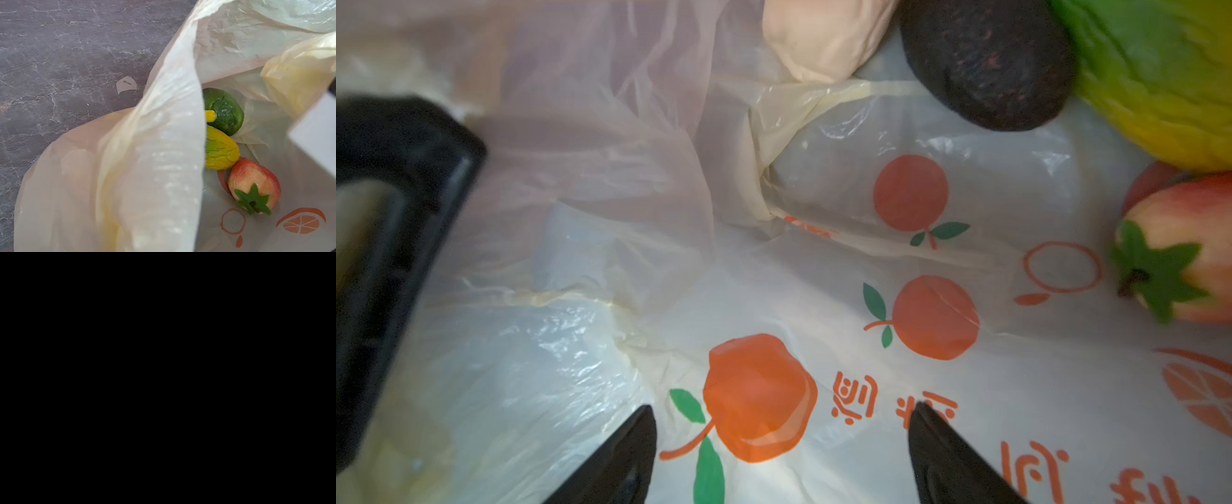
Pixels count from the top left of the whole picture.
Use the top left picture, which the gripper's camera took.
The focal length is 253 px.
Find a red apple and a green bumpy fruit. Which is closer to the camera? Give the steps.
Red apple: pixel (255, 185), depth ≈ 29.1 cm
Green bumpy fruit: pixel (222, 110), depth ≈ 33.5 cm
Depths: 29.1 < 33.5
Closer to the camera: red apple
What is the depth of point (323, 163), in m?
0.087
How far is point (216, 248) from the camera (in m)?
0.275
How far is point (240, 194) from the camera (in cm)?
29.8
